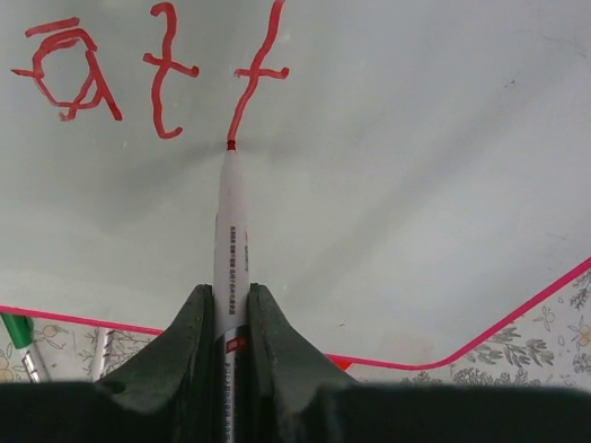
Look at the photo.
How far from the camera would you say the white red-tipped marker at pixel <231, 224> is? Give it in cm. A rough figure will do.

15 cm

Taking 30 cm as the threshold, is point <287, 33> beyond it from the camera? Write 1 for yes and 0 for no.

0

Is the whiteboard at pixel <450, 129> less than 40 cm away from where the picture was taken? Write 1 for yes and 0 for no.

1

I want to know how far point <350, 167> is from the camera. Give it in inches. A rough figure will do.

7 in

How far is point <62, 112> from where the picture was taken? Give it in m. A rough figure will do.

0.16 m

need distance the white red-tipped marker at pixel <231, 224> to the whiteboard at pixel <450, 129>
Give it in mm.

86 mm

